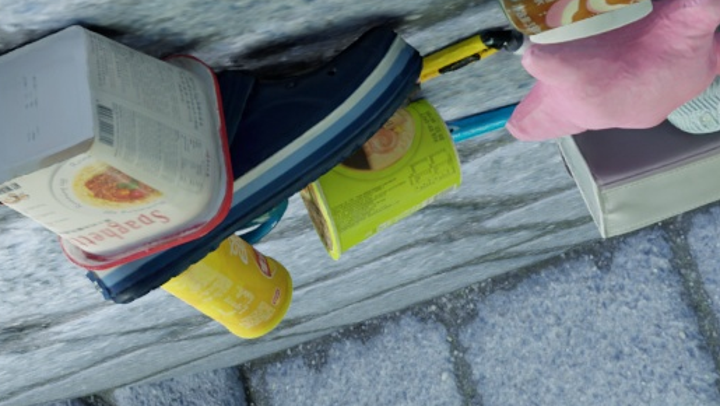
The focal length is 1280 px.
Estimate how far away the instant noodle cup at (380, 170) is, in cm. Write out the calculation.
Opposite edges: (311, 220), (449, 134)
True size across the view ≈ 13.5 cm
Apparent size = √((449 − 311)² + (220 − 134)²) = 163 px
Depth = focal length × true size ÷ apparent size = 1280 × 13.5 ÷ 163 = 106.0 cm
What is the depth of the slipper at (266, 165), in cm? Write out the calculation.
Opposite edges: (87, 276), (415, 48)
True size across the view ≈ 25.8 cm
Apparent size = √((415 − 87)² + (276 − 48)²) = 399 px
Depth = focal length × true size ÷ apparent size = 1280 × 25.8 ÷ 399 = 82.8 cm
